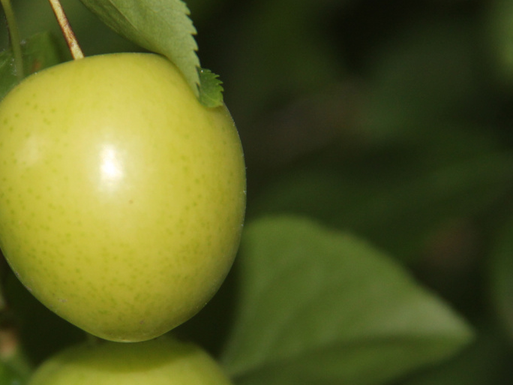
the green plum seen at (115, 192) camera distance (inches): 6.4
